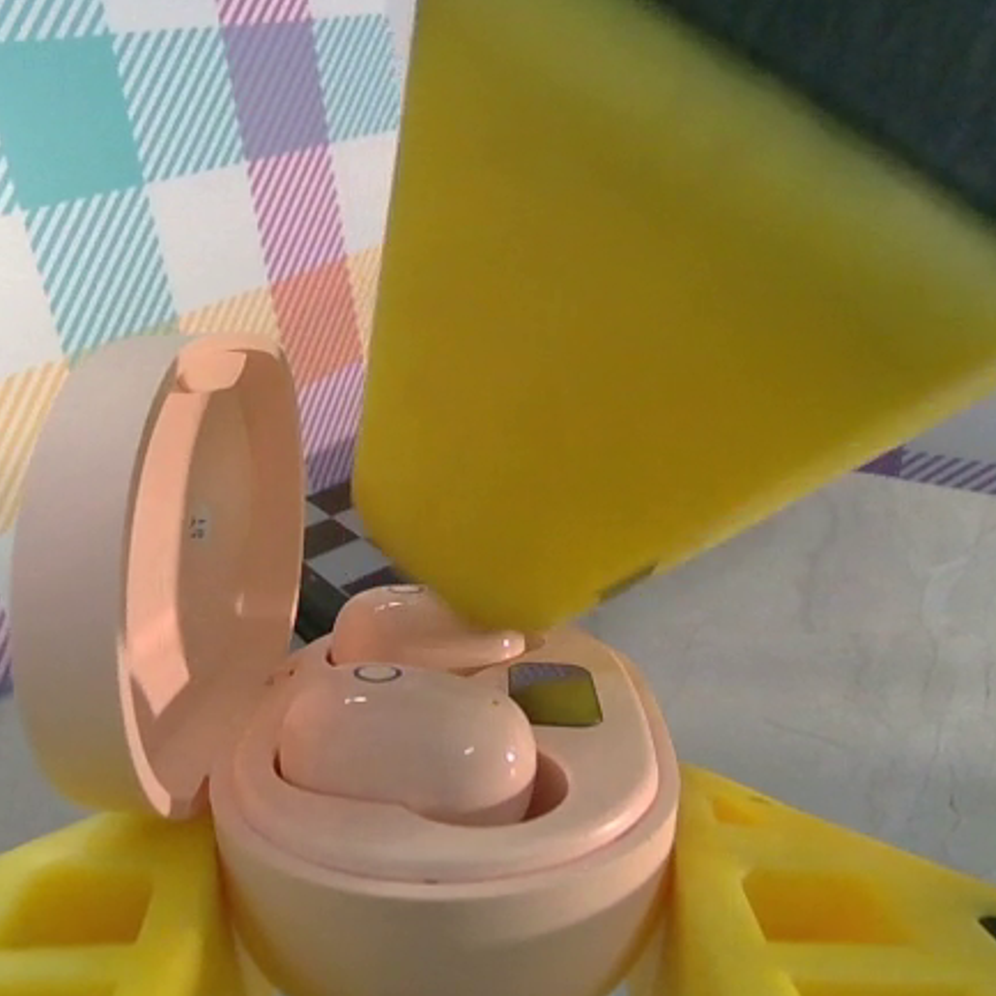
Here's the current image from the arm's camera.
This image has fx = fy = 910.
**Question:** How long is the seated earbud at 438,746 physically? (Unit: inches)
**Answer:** roughly 0.8 inches

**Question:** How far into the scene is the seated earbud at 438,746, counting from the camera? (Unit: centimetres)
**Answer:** roughly 6.7 centimetres

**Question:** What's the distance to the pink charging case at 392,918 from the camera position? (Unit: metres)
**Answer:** roughly 0.059 metres

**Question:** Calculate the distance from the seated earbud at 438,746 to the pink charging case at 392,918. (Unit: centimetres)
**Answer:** roughly 1.3 centimetres

